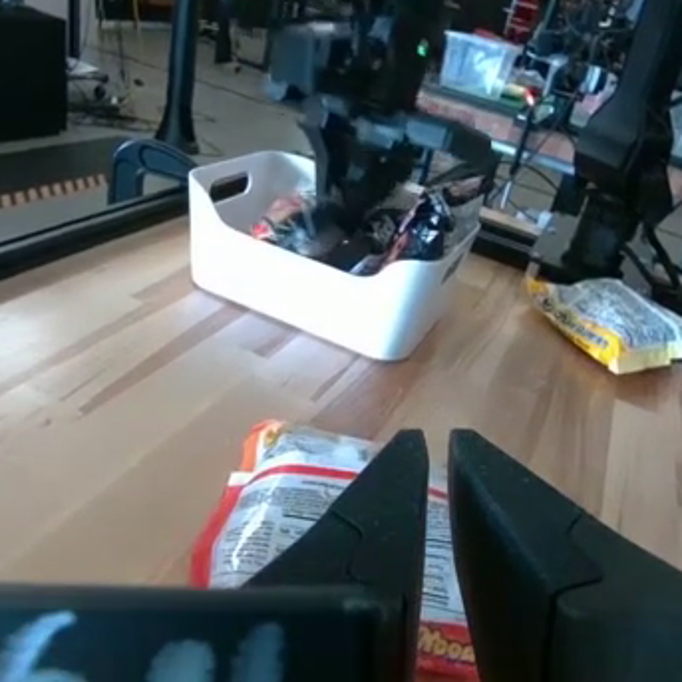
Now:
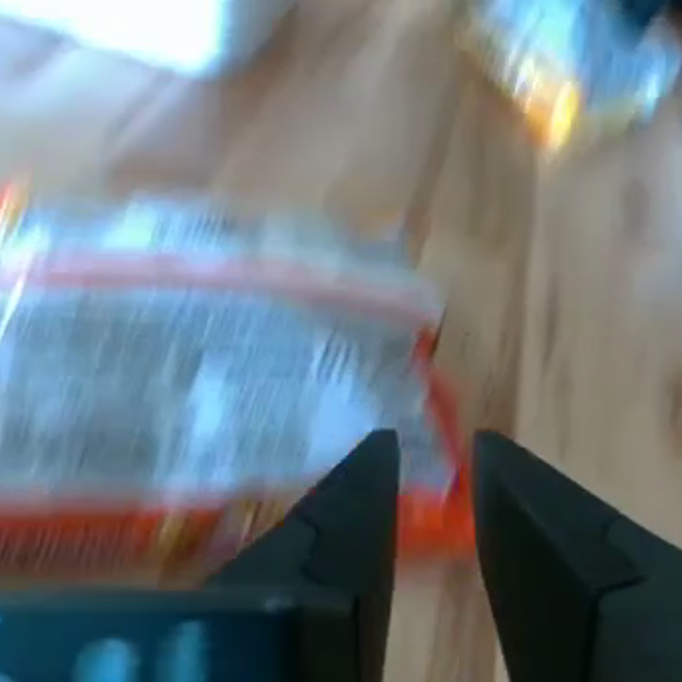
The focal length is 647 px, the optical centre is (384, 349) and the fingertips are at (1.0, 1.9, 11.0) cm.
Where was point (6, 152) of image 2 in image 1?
[258, 396]
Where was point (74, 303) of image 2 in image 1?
[313, 487]
